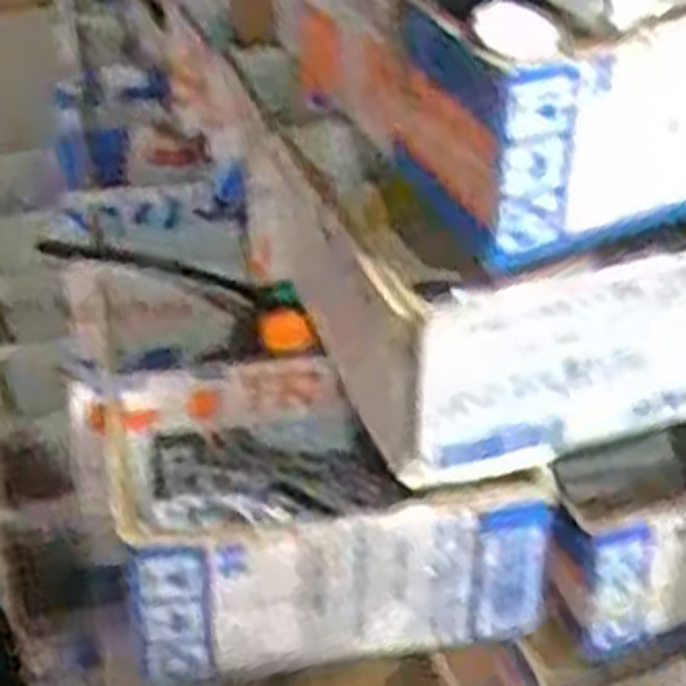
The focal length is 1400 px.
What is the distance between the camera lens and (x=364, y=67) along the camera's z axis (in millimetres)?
512

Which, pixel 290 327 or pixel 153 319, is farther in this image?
pixel 153 319

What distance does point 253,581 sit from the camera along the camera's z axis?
1.613 feet

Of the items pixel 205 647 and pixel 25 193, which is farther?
pixel 25 193

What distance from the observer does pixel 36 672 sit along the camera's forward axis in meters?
0.59

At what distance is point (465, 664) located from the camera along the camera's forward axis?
0.70 meters

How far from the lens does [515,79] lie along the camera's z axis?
408mm

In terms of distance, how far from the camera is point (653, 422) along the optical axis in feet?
1.72

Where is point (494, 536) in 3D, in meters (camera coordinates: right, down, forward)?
(0.054, 0.069, 0.499)

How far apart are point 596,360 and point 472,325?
0.06m

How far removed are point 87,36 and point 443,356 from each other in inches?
20.75

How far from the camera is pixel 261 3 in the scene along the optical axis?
59.6 centimetres

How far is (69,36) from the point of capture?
2.996ft

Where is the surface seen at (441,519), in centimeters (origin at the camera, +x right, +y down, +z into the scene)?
(3.4, 6.1, 48.7)

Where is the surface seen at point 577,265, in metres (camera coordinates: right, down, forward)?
(0.079, -0.026, 0.470)

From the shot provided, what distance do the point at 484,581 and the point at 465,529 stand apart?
31mm

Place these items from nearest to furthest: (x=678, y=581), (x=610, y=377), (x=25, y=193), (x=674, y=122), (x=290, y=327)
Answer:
(x=674, y=122) < (x=610, y=377) < (x=290, y=327) < (x=678, y=581) < (x=25, y=193)

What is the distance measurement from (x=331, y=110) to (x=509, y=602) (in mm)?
198

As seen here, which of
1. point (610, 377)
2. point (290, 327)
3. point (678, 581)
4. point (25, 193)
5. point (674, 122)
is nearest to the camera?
point (674, 122)

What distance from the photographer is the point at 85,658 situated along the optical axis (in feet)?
1.93

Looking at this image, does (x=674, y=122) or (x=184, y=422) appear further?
(x=184, y=422)

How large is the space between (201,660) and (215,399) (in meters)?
0.10

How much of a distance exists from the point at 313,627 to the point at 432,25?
0.727 feet
